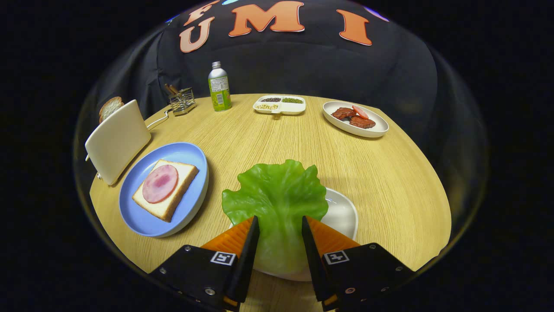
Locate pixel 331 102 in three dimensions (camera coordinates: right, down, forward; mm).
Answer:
(171, -231, 419)

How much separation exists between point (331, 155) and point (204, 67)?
0.860 m

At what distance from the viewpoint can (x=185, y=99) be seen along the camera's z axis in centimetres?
40.1

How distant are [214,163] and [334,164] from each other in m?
0.210

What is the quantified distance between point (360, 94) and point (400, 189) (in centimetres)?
58.0

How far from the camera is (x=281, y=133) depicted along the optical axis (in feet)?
1.008

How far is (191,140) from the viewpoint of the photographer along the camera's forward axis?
28.9 centimetres

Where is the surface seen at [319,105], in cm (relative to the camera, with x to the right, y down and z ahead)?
(13.8, -22.9, 45.9)

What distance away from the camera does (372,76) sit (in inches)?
17.36

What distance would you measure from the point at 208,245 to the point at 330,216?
0.136 m

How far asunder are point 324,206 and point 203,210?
6.24 inches

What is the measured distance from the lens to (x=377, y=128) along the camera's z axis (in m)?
0.341

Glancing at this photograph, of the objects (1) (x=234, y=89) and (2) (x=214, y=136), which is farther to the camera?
(1) (x=234, y=89)

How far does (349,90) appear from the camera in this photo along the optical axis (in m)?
0.535

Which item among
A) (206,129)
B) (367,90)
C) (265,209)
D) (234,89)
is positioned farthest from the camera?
(234,89)

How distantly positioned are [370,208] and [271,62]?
70.8cm

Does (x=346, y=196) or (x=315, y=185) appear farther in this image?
(x=346, y=196)

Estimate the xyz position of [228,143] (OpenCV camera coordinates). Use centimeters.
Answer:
(-11.0, -4.4, 27.9)

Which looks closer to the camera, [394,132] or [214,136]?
[214,136]

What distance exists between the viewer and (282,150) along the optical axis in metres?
0.262

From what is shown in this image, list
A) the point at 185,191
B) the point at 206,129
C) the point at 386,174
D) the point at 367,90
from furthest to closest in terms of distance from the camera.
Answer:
1. the point at 367,90
2. the point at 206,129
3. the point at 386,174
4. the point at 185,191

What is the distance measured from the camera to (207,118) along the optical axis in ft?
1.257

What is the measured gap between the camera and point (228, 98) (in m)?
0.404
